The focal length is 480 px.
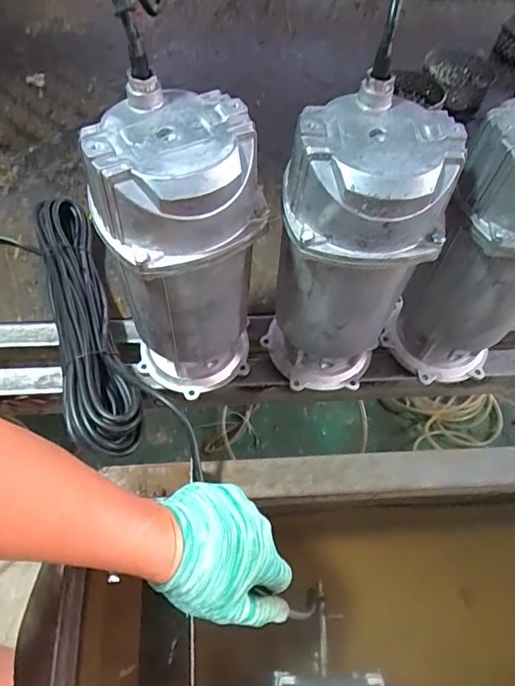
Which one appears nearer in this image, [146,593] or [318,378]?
[146,593]

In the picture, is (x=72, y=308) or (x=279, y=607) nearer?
(x=279, y=607)

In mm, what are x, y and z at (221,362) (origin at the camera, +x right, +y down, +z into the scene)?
(-41, 22, 551)

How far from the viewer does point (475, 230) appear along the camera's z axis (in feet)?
1.309

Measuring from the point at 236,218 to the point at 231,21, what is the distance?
90.9 cm

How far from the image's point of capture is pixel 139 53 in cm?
32.8

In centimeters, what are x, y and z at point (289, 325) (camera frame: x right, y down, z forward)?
(3.4, -1.8, 51.0)

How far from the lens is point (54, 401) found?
56.7 cm

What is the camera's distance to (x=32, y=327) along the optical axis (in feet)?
1.951

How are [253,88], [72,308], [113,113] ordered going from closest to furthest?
1. [113,113]
2. [72,308]
3. [253,88]

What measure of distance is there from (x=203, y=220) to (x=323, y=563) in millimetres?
491

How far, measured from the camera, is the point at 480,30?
3.950ft

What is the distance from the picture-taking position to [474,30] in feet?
3.945

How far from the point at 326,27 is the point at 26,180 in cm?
80.6

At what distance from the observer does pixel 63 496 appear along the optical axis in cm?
28.4

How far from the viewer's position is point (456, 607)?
0.610m

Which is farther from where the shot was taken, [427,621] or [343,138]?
[427,621]

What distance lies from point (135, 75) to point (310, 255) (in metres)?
0.178

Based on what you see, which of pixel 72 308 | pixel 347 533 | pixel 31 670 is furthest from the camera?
pixel 347 533

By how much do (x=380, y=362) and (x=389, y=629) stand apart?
1.091ft

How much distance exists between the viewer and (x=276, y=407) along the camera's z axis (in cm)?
138.4

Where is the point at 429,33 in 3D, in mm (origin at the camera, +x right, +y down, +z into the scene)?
(423, -762, 1191)

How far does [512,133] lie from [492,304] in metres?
0.157
